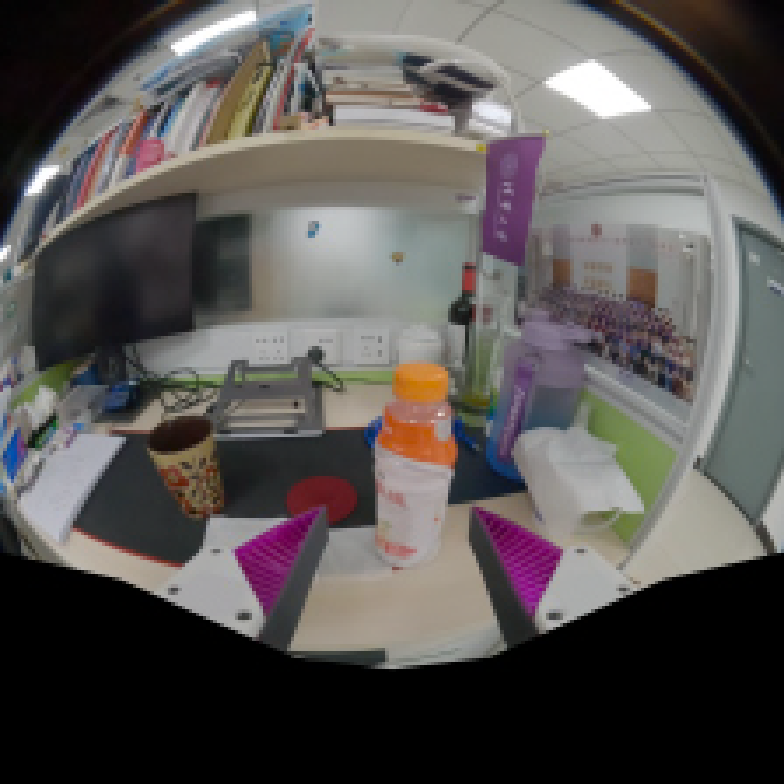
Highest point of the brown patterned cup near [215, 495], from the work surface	11 centimeters.
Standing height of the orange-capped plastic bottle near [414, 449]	19 centimeters.
